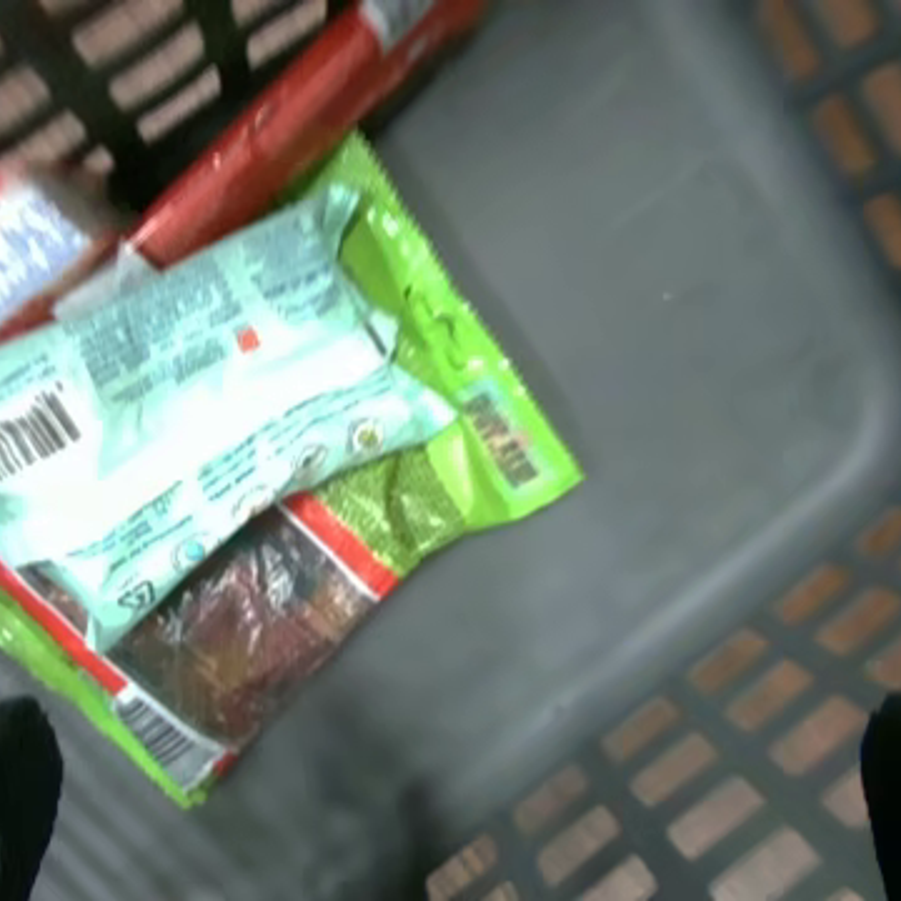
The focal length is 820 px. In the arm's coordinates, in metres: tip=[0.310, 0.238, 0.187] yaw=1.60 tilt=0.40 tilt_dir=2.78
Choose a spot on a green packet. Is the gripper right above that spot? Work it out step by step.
Green packet: pixel (441, 451)
Where the gripper would land: (382, 521)
Offset right in the picture ≈ 0.020 m
Offset up in the picture ≈ 0.020 m
Picture right, in the arm's axes = (cos(yaw), sin(yaw)) = (cos(1.60), sin(1.60)) = (-0.029, 1.000)
Picture up, in the arm's axes = (-sin(yaw), cos(yaw)) = (-1.000, -0.029)
Move = offset right * picture right + offset up * picture up = 0.020 * (-0.029, 1.000) + 0.020 * (-1.000, -0.029) = (-0.021, 0.019) m
Goal = tip + move = (0.310, 0.238) + (-0.021, 0.019) = (0.289, 0.257) m
Distance to move = sqrt((-0.021)^2 + 0.019^2) = 0.028 m
Lined up (within 0.02 m)? 0.028 >= 0.02, so no
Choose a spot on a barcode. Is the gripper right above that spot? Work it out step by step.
Barcode: pixel (28, 434)
Where the gripper would land: (382, 521)
Offset right in the picture ≈ -0.083 m
Offset up in the picture ≈ 0.029 m
Picture right, in the arm's axes = (cos(yaw), sin(yaw)) = (cos(1.60), sin(1.60)) = (-0.029, 1.000)
Picture up, in the arm's axes = (-sin(yaw), cos(yaw)) = (-1.000, -0.029)
Move = offset right * picture right + offset up * picture up = -0.083 * (-0.029, 1.000) + 0.029 * (-1.000, -0.029) = (-0.027, -0.084) m
Goal = tip + move = (0.310, 0.238) + (-0.027, -0.084) = (0.283, 0.154) m
Distance to move = sqrt((-0.027)^2 + (-0.084)^2) = 0.088 m
Lined up (within 0.02 m)? 0.088 >= 0.02, so no
